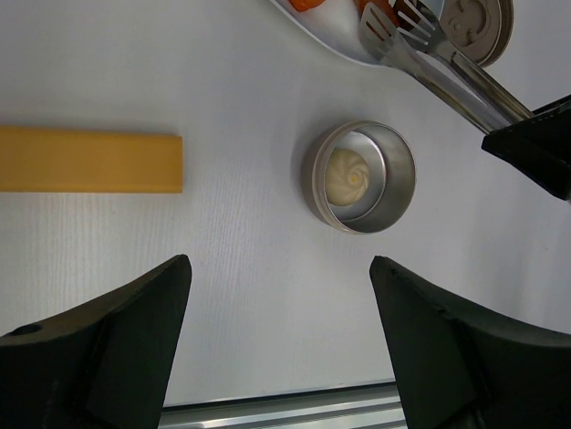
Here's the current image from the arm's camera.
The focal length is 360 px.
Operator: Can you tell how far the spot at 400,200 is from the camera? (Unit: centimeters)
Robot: 38.3
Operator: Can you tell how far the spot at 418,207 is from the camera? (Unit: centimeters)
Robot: 44.2
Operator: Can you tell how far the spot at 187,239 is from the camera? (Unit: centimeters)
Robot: 34.9
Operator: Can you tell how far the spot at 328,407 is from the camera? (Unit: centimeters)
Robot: 44.1
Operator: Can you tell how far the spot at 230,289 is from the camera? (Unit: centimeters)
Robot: 37.1
